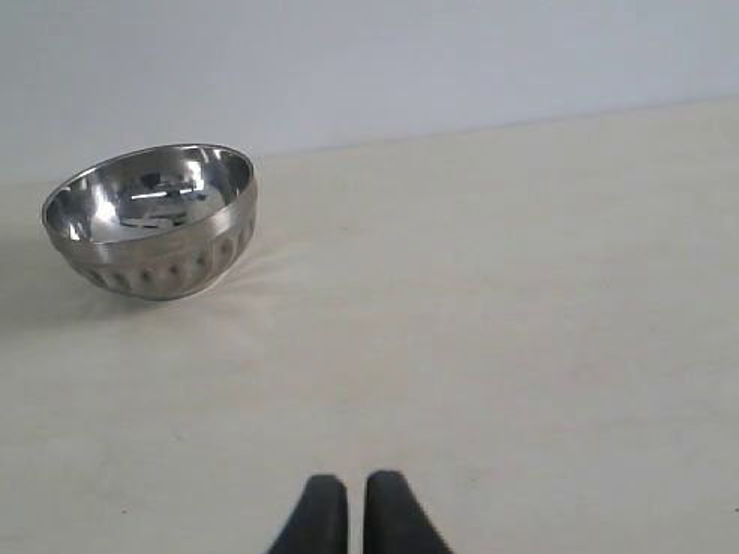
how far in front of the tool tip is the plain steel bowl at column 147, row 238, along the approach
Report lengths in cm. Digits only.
31.4
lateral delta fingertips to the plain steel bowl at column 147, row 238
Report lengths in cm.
11.6 to the left
